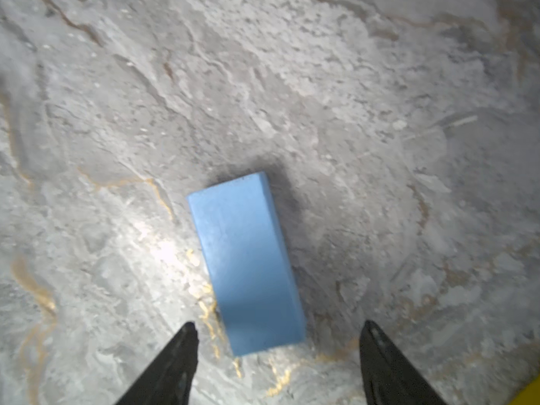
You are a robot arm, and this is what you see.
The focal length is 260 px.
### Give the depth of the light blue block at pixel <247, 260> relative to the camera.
approximately 96 millimeters

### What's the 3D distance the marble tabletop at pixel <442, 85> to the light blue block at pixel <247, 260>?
approximately 102 millimeters

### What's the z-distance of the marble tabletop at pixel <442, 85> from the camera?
approximately 101 millimeters

